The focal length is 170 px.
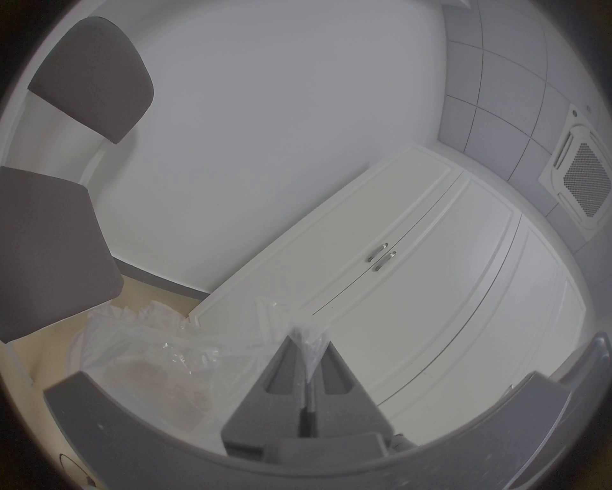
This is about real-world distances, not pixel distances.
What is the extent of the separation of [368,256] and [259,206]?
600 millimetres

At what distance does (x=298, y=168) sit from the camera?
827 millimetres

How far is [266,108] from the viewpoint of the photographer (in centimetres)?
53.8

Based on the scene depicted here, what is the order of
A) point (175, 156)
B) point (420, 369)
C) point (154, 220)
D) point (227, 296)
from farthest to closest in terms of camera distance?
1. point (227, 296)
2. point (154, 220)
3. point (175, 156)
4. point (420, 369)

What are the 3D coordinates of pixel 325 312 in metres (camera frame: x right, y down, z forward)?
(0.073, 0.246, 0.586)

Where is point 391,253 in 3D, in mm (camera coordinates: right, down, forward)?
(332, 28, 593)

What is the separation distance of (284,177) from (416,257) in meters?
0.72

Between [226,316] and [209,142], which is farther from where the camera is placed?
[226,316]

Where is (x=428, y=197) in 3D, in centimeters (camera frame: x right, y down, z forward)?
(56.8, -22.4, 63.4)

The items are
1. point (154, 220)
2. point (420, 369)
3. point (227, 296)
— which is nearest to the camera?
point (420, 369)

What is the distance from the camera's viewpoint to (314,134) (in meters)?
0.73

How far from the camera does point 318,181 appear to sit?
96.3cm

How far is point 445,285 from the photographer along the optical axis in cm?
47.2

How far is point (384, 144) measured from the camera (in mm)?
1028

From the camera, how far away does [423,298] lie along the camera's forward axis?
19.12 inches

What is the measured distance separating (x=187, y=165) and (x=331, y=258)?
2.281 feet

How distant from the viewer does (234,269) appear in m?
1.07

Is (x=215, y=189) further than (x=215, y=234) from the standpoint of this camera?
No

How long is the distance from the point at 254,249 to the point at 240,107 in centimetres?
80.2

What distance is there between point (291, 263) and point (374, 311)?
1.275 ft

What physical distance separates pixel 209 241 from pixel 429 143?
2213 millimetres

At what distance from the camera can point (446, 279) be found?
1.573ft

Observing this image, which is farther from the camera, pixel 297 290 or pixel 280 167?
pixel 280 167
